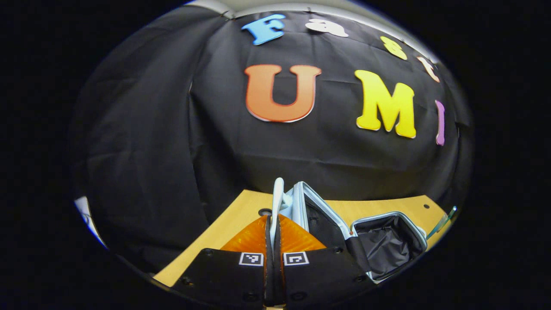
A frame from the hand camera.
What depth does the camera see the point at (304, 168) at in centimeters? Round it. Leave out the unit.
49
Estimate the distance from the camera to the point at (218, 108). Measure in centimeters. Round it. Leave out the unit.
49
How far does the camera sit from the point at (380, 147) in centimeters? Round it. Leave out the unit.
41
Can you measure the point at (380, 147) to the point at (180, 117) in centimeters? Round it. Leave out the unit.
83
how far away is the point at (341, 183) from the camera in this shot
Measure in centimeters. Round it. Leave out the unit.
48
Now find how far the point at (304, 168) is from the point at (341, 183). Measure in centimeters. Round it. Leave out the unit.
16
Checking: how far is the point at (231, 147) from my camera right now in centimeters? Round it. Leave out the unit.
52
